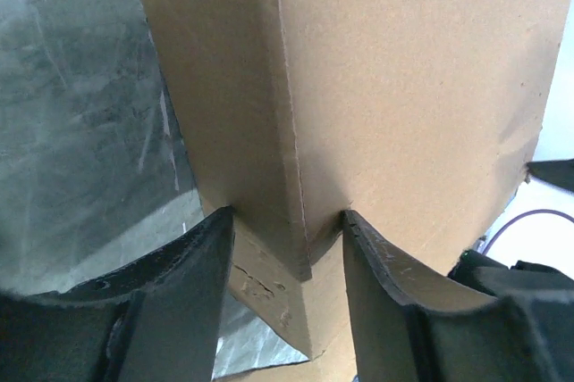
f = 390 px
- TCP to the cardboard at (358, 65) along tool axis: 0.02 meters.
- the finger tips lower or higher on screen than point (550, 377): Higher.
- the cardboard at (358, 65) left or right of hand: Right.
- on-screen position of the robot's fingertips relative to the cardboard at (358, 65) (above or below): Below.
